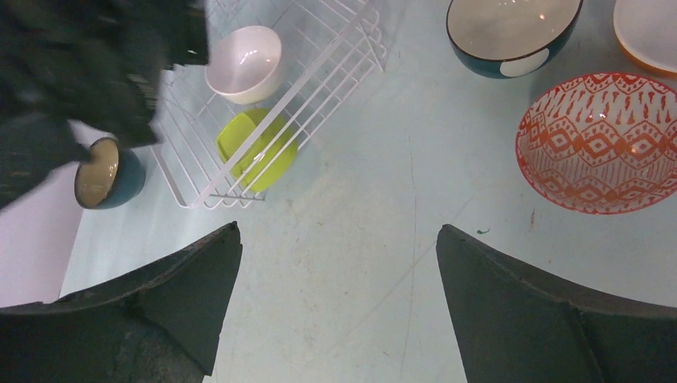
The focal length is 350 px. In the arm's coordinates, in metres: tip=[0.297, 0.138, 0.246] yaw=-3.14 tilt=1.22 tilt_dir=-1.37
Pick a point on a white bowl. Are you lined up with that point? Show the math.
White bowl: pixel (243, 72)
Where the gripper would land if it went straight down: (446, 265)
Gap right in the image ≈ -0.245 m
Gap up in the image ≈ 0.268 m
Image right, in the arm's axes = (cos(yaw), sin(yaw)) = (cos(-3.14), sin(-3.14)) = (-1.000, -0.002)
Image up, in the arm's axes = (-sin(yaw), cos(yaw)) = (0.002, -1.000)
Move = gap right × image right + gap up × image up = -0.245 × (-1.000, -0.002) + 0.268 × (0.002, -1.000) = (0.246, -0.268) m
Goal = tip + move = (0.297, 0.138) + (0.246, -0.268) = (0.543, -0.130) m
Distance to move = √(0.246² + (-0.268)²) = 0.364 m
Lined up (within 0.02 m)? 0.364 ≥ 0.02, so no
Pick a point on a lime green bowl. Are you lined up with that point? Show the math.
Lime green bowl: pixel (243, 124)
Where the gripper would land if it went straight down: (446, 265)
Gap right in the image ≈ -0.218 m
Gap up in the image ≈ 0.174 m
Image right, in the arm's axes = (cos(yaw), sin(yaw)) = (cos(-3.14), sin(-3.14)) = (-1.000, -0.002)
Image up, in the arm's axes = (-sin(yaw), cos(yaw)) = (0.002, -1.000)
Move = gap right × image right + gap up × image up = -0.218 × (-1.000, -0.002) + 0.174 × (0.002, -1.000) = (0.218, -0.174) m
Goal = tip + move = (0.297, 0.138) + (0.218, -0.174) = (0.515, -0.036) m
Distance to move = √(0.218² + (-0.174)²) = 0.279 m
Lined up (within 0.02 m)? 0.279 ≥ 0.02, so no
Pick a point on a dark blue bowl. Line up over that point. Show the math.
Dark blue bowl: pixel (508, 36)
Where the gripper would land if it went straight down: (446, 265)
Gap right in the image ≈ 0.088 m
Gap up in the image ≈ 0.232 m
Image right, in the arm's axes = (cos(yaw), sin(yaw)) = (cos(-3.14), sin(-3.14)) = (-1.000, -0.002)
Image up, in the arm's axes = (-sin(yaw), cos(yaw)) = (0.002, -1.000)
Move = gap right × image right + gap up × image up = 0.088 × (-1.000, -0.002) + 0.232 × (0.002, -1.000) = (-0.088, -0.232) m
Goal = tip + move = (0.297, 0.138) + (-0.088, -0.232) = (0.209, -0.094) m
Distance to move = √((-0.088)² + (-0.232)²) = 0.248 m
Already lined up (within 0.02 m)? 0.248 ≥ 0.02, so no
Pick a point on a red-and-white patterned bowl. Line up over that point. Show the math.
Red-and-white patterned bowl: pixel (595, 145)
Where the gripper would land if it went straight down: (446, 265)
Gap right in the image ≈ 0.142 m
Gap up in the image ≈ 0.099 m
Image right, in the arm's axes = (cos(yaw), sin(yaw)) = (cos(-3.14), sin(-3.14)) = (-1.000, -0.002)
Image up, in the arm's axes = (-sin(yaw), cos(yaw)) = (0.002, -1.000)
Move = gap right × image right + gap up × image up = 0.142 × (-1.000, -0.002) + 0.099 × (0.002, -1.000) = (-0.142, -0.099) m
Goal = tip + move = (0.297, 0.138) + (-0.142, -0.099) = (0.155, 0.039) m
Distance to move = √((-0.142)² + (-0.099)²) = 0.173 m
Already lined up (within 0.02 m)? 0.173 ≥ 0.02, so no
